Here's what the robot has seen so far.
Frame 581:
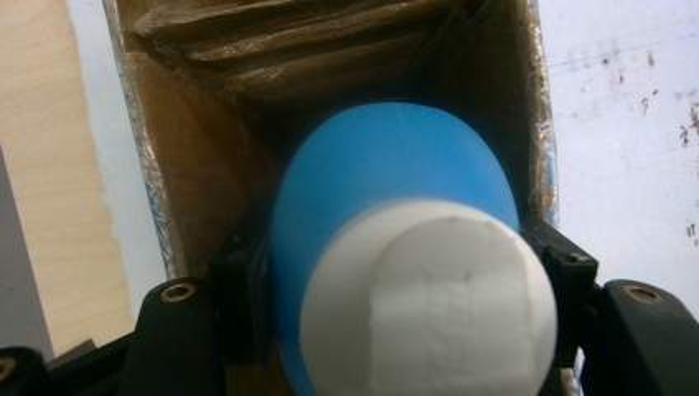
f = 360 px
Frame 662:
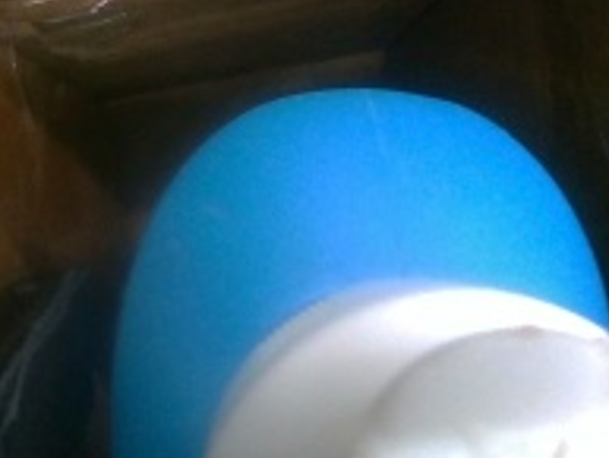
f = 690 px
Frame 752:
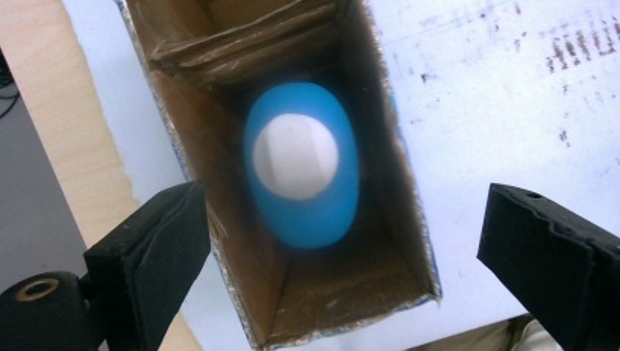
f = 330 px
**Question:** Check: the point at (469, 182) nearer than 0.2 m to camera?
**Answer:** no

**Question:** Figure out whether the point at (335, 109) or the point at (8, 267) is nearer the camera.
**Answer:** point at (335, 109)

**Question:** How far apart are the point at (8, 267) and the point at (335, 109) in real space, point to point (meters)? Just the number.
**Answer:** 1.427

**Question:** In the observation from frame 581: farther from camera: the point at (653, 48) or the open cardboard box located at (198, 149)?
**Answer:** point at (653, 48)

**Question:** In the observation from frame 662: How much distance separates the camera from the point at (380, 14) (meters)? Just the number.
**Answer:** 0.169

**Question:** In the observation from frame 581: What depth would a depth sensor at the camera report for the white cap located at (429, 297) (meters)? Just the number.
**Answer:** 0.054

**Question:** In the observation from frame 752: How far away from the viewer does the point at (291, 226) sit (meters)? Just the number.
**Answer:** 0.156

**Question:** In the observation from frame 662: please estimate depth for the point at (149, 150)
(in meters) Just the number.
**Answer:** 0.212

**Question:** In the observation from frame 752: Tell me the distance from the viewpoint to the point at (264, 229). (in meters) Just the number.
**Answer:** 0.236

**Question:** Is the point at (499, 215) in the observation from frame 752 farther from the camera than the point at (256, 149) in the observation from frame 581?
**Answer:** no

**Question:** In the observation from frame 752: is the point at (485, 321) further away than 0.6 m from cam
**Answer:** no

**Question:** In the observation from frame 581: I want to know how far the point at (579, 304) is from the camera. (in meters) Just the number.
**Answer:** 0.073

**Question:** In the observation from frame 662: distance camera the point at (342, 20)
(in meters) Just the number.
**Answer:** 0.170

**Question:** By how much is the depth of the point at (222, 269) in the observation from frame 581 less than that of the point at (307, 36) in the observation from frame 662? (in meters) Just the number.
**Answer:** 0.110

